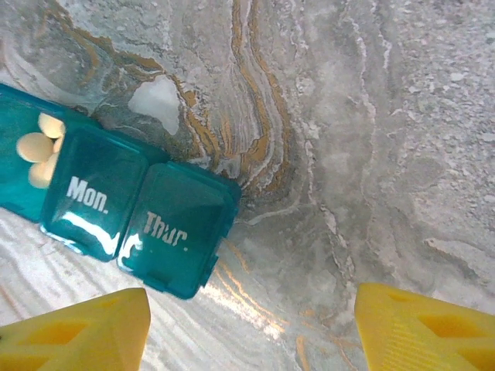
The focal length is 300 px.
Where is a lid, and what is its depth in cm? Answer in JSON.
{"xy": [186, 209], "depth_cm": 9.4}
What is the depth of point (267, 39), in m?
0.104
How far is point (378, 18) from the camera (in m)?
0.098
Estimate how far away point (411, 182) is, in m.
0.104
